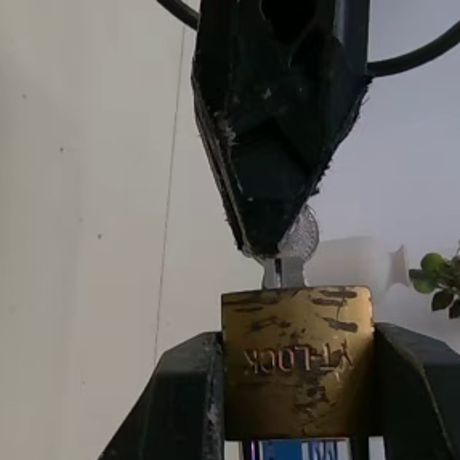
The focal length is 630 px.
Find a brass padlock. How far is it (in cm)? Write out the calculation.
Position in the image: (295, 343)
Edges: (296, 289), (300, 437)
Size in pixels = √((300 − 296)² + (437 − 289)²) = 148 px
Physical size ≈ 2.3 cm
Depth = focal length × physical size ÷ size in pixels = 630 × 2.3 ÷ 148 = 9.8 cm
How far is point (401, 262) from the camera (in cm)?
69.1
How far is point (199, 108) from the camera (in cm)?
9.9
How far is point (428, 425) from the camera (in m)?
0.07
